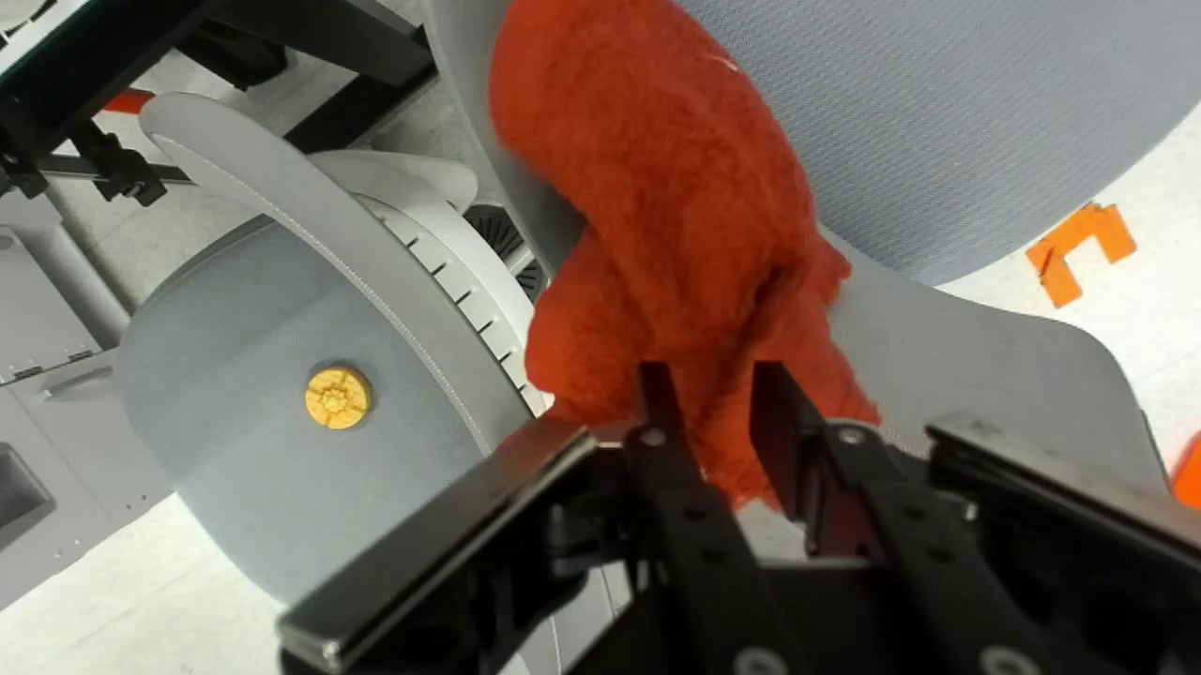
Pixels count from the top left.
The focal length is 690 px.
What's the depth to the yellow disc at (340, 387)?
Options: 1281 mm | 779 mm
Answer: 779 mm
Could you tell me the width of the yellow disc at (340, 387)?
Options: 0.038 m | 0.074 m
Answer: 0.074 m
